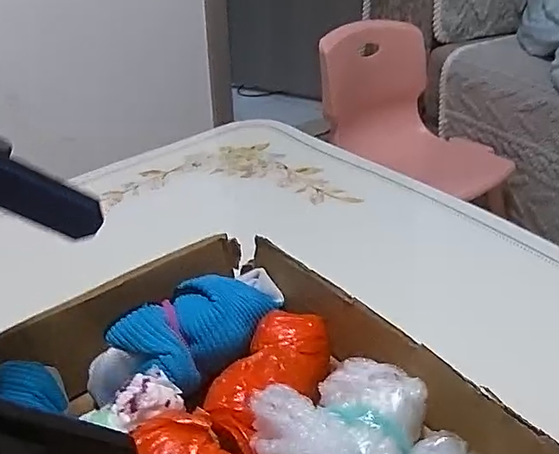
i need the depth for the surface at (260, 29)
228.4cm.
The surface at (536, 376) is less than 58cm from camera, true? Answer yes or no.
Yes.
does the camera sit more than 10cm from the surface at (85, 359)
Answer yes or no.
Yes.
In this picture, how far from the camera is the surface at (344, 443)?
19.8cm.
At what distance from the camera does the surface at (216, 237) appear?
32.3cm.
Tell me whether the surface at (415, 295) is closer to the camera than the surface at (180, 72). Answer yes or no.
Yes.
For the log: distance between the surface at (415, 295) and the surface at (260, 29)?
209.0cm.
